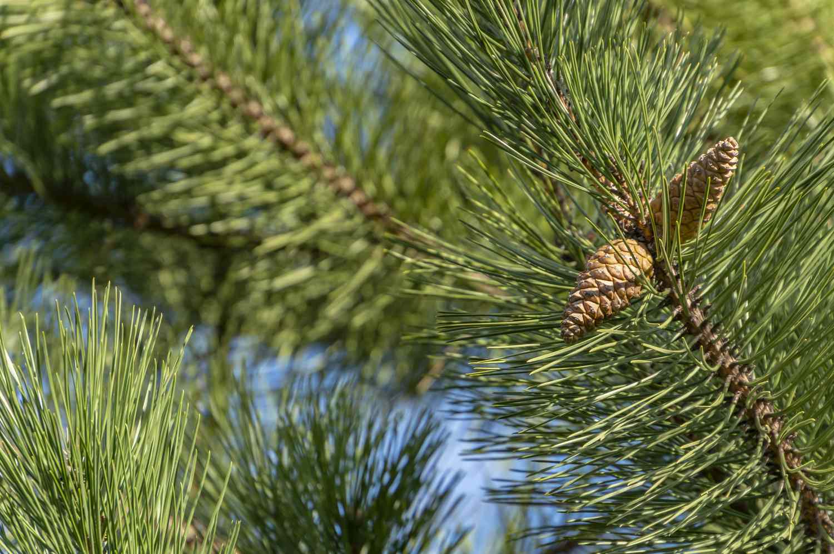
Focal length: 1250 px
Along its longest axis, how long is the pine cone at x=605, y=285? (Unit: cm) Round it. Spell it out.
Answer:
Six centimetres
